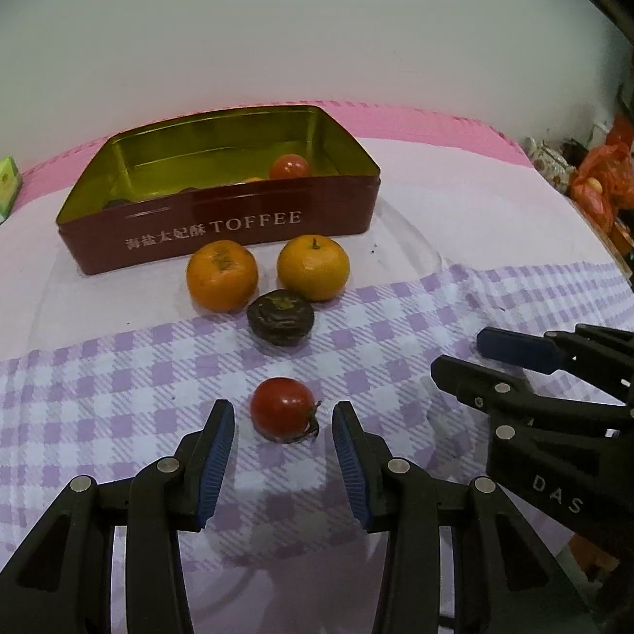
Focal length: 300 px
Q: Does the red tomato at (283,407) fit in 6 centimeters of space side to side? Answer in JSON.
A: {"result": true}
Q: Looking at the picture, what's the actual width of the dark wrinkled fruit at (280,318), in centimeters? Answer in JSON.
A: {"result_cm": 3.2}
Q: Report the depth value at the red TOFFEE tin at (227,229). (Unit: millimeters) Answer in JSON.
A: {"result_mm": 194}
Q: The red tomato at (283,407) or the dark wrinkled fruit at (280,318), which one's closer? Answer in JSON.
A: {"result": "red tomato"}
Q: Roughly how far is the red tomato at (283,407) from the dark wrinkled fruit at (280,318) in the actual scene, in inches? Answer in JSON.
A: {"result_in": 1.7}
